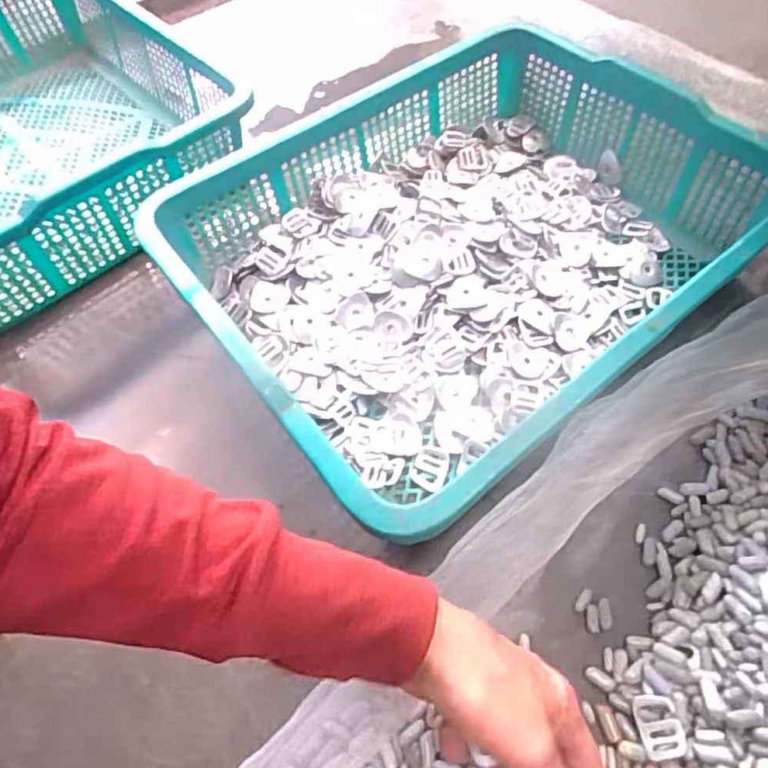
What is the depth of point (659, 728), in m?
0.362
